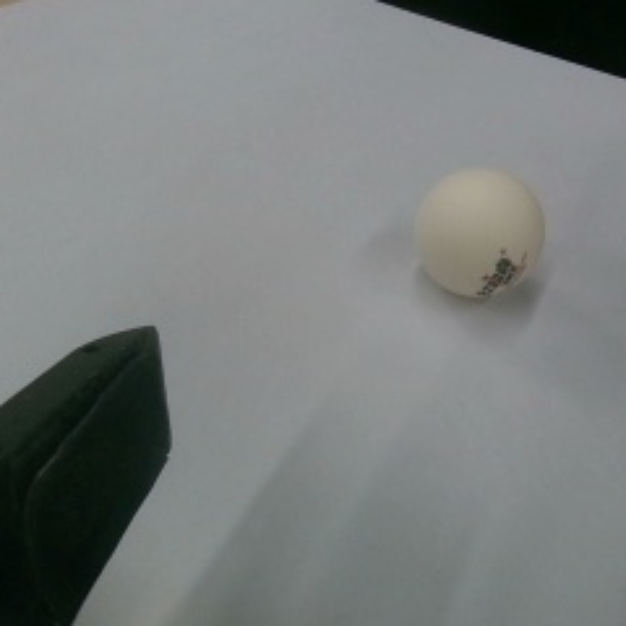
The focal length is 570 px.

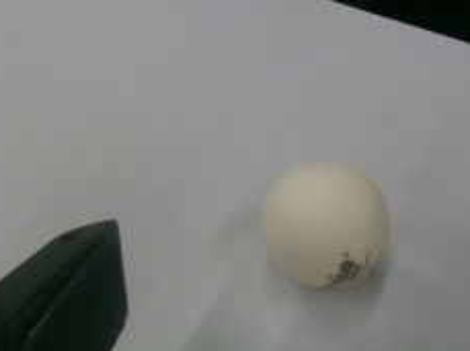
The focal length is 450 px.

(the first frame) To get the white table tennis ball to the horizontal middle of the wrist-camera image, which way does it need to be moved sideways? Left.
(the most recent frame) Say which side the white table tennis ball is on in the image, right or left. Right.
